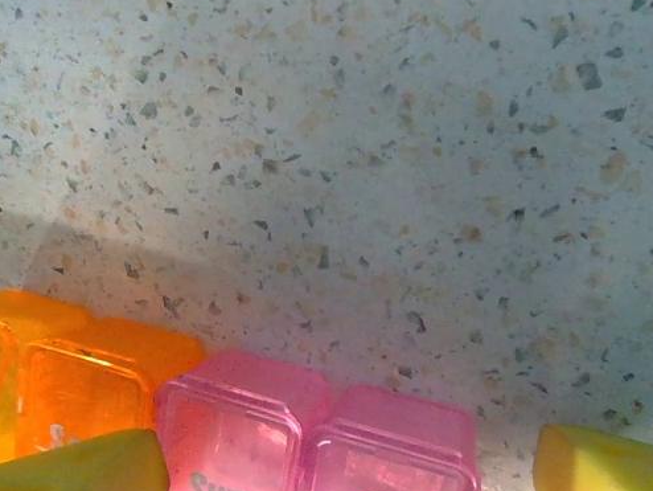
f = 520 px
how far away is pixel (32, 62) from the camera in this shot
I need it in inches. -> 4.5 in
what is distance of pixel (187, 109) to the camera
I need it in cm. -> 10.6 cm
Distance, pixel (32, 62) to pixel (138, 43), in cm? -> 2.7 cm
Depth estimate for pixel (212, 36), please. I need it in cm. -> 10.2 cm
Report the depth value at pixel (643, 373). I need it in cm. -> 8.9 cm
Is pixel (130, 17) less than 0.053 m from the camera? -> no
